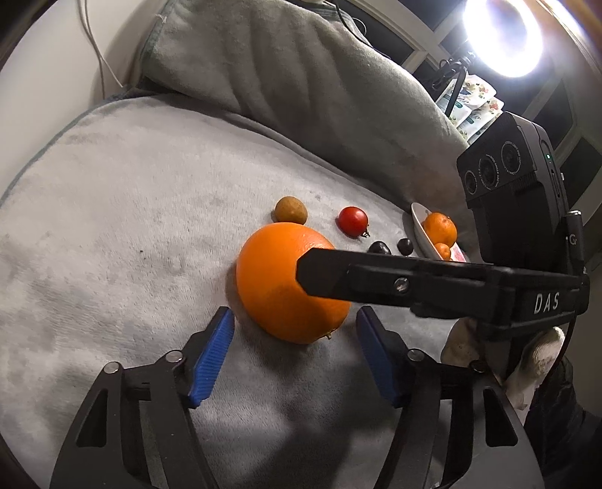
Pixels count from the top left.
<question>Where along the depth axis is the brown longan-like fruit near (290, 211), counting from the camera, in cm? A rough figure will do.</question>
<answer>Approx. 19 cm</answer>
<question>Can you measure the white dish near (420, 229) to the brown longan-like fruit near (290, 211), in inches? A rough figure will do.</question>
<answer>Approx. 9 in</answer>
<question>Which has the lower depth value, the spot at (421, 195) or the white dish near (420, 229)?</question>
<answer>The white dish near (420, 229)</answer>
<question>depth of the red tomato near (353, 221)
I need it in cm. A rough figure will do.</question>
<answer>Approx. 24 cm</answer>
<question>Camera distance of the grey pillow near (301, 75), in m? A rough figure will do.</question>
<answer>Approx. 0.23 m</answer>
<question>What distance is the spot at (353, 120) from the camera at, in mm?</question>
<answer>Approx. 279 mm</answer>
